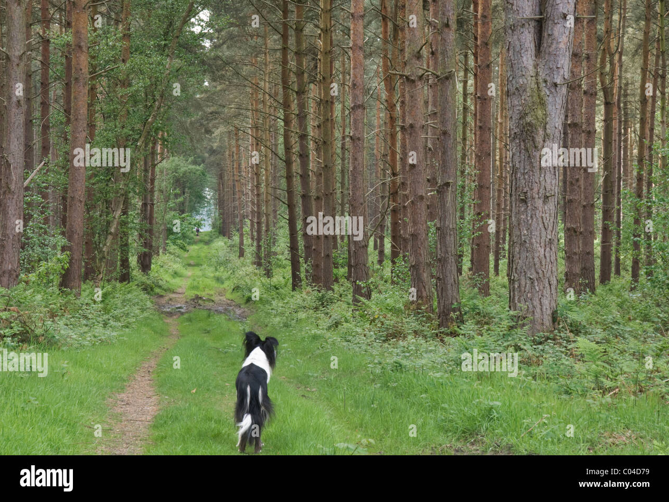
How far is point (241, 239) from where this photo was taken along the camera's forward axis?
43.2m

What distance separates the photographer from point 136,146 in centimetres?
1919

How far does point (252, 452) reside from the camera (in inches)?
212

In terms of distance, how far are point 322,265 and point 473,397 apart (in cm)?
1197

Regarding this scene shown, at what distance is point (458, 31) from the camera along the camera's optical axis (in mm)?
18419

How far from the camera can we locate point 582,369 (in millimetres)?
6752

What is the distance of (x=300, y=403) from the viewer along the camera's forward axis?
7.17 m

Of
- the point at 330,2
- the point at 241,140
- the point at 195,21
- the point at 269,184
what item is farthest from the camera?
the point at 241,140

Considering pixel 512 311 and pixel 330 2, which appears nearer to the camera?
pixel 512 311

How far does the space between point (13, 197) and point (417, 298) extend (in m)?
10.4

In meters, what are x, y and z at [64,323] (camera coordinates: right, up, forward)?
(-6.42, -1.73, 11.50)

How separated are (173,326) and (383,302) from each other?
851cm

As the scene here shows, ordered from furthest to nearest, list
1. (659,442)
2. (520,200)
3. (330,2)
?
(330,2)
(520,200)
(659,442)

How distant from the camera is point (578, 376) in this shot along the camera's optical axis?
6818 mm

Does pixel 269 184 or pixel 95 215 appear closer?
pixel 95 215

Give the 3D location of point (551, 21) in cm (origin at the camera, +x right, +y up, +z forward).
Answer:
(366, 388, 816)

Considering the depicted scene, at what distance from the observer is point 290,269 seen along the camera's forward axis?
31096mm

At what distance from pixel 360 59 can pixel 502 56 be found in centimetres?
1307

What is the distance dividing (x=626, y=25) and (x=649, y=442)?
84.9 feet

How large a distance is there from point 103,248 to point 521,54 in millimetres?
16355

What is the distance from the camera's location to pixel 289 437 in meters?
5.70

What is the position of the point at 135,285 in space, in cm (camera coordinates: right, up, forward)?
(-947, -166, 2296)
